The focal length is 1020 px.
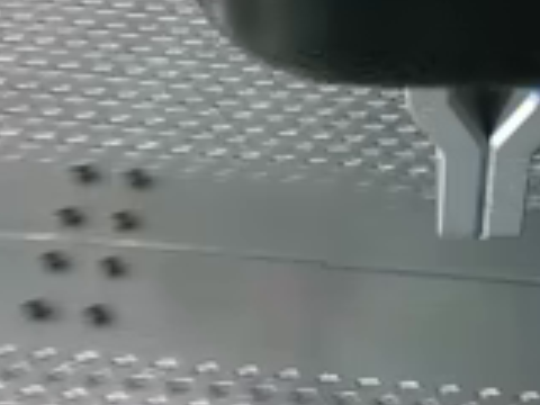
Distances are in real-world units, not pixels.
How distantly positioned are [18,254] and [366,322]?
0.188 meters

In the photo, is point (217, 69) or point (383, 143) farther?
point (217, 69)

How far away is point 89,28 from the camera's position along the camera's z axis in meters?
0.678

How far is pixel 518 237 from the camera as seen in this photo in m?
0.556

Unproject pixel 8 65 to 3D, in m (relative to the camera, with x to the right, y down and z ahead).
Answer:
(-0.160, -0.085, 0.658)

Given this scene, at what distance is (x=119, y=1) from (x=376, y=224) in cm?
24.8

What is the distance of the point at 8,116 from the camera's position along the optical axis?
0.632 metres

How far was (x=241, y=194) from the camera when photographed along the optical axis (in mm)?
586

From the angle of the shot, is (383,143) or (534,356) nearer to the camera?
(534,356)

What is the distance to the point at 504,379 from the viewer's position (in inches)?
19.79

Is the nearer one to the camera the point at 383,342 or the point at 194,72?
the point at 383,342

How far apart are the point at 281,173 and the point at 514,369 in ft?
0.579

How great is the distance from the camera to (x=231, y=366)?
518mm

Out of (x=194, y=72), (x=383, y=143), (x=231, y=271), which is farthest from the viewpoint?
(x=194, y=72)

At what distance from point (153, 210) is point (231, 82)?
0.352 feet

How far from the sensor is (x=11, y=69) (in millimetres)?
657

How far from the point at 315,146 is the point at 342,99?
4.2 centimetres

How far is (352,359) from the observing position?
516 millimetres

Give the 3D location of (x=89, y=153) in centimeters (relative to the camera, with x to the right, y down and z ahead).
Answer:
(-10.3, -2.9, 61.0)

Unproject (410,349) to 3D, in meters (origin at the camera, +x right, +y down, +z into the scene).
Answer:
(0.071, 0.074, 0.517)

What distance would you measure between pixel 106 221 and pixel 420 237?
0.564ft

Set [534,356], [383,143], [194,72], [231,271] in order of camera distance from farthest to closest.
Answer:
[194,72], [383,143], [231,271], [534,356]

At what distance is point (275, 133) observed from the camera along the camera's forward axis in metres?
0.613
